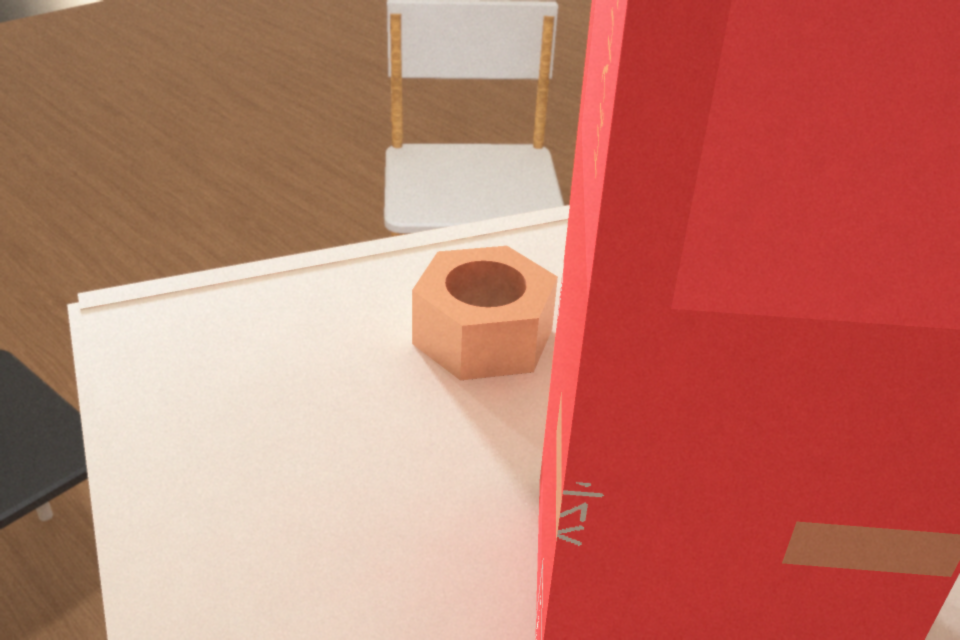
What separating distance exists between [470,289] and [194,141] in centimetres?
347.3

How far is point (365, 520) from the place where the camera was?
238 mm

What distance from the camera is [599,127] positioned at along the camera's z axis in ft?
0.45

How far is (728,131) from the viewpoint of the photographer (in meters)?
0.12

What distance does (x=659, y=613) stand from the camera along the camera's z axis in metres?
0.17

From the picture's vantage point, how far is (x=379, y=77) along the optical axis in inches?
160.57

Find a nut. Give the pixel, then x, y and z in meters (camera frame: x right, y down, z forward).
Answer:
(483, 330), at (0.001, 0.003, 0.272)

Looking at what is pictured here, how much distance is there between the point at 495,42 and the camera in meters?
2.43

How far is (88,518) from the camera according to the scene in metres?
2.11

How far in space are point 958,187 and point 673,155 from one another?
3.6cm

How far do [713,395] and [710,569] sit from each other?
0.04 metres

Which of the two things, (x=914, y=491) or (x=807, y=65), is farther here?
(x=914, y=491)

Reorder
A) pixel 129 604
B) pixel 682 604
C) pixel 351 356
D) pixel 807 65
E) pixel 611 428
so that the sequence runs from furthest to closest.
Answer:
pixel 351 356
pixel 129 604
pixel 682 604
pixel 611 428
pixel 807 65

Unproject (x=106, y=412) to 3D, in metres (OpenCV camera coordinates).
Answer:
(-0.103, 0.025, 0.265)

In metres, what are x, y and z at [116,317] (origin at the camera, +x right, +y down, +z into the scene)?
(-0.113, -0.001, 0.299)

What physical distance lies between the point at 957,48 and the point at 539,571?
0.14 meters

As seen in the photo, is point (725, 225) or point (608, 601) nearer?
point (725, 225)

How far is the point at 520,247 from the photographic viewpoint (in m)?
0.34
